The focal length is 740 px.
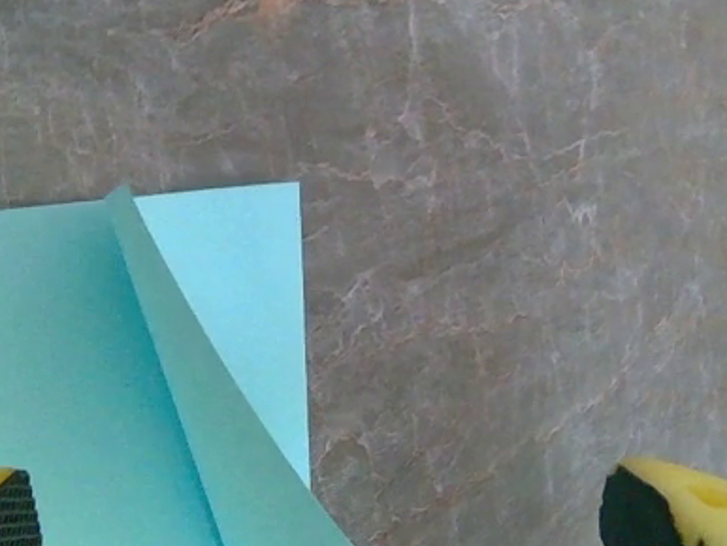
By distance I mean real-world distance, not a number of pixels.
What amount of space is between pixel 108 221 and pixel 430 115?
12.8 centimetres

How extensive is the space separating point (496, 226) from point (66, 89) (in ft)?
0.589

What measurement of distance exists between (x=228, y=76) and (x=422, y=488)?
15.1 centimetres

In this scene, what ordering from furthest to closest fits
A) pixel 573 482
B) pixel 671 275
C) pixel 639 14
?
pixel 671 275, pixel 639 14, pixel 573 482

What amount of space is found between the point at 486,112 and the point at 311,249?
0.353ft

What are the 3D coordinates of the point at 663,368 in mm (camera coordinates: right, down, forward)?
(172, 54, 446)

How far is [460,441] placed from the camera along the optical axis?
0.887 ft

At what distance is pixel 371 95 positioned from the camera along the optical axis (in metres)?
0.221

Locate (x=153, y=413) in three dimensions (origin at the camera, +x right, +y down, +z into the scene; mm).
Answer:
(-47, 31, 164)

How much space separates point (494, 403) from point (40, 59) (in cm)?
20.8

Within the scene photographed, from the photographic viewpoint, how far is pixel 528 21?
0.980 ft

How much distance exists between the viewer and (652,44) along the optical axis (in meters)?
0.415

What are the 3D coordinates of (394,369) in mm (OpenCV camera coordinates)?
(9, 30, 237)

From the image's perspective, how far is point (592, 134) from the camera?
35.3cm

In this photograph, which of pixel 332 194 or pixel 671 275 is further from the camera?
pixel 671 275

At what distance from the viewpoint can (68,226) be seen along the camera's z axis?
0.478ft

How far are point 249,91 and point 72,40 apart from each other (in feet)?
0.162

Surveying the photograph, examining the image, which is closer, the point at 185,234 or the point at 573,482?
the point at 185,234

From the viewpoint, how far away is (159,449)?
166 mm

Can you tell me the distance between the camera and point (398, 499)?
0.241 metres

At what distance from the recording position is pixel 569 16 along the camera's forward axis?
33.0cm

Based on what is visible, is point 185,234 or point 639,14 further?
point 639,14

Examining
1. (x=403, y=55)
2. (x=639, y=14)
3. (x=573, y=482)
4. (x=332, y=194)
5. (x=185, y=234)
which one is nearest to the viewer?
(x=185, y=234)
